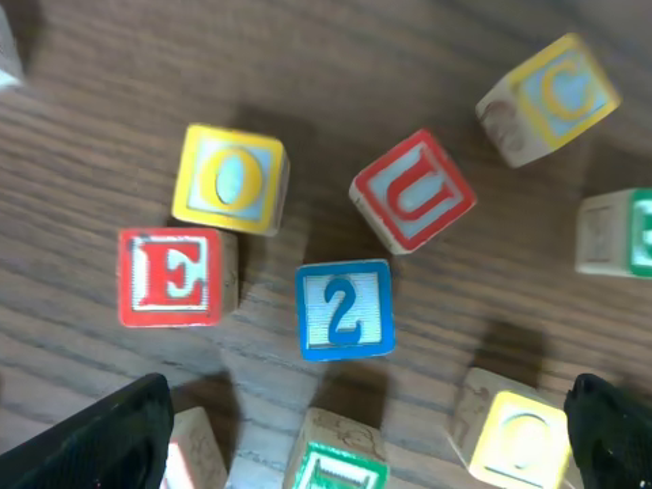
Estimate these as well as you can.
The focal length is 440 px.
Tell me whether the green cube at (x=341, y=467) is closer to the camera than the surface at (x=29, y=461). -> No
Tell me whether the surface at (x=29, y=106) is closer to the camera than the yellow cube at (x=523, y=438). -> No
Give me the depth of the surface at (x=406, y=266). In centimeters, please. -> About 16.7 centimeters
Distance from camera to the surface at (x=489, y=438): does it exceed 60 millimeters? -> Yes
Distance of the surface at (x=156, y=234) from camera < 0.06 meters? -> No
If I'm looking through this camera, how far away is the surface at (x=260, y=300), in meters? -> About 0.168 meters
